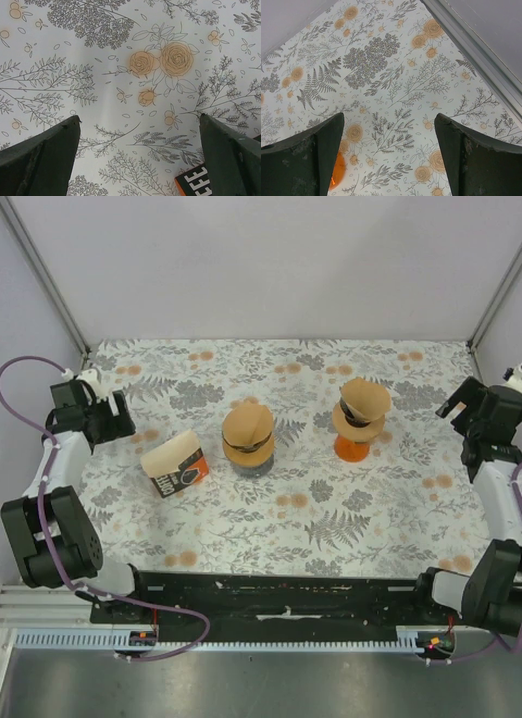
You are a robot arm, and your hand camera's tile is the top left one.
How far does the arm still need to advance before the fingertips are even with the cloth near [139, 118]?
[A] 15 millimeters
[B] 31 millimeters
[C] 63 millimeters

C

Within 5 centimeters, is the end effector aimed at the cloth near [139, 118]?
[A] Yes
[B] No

B

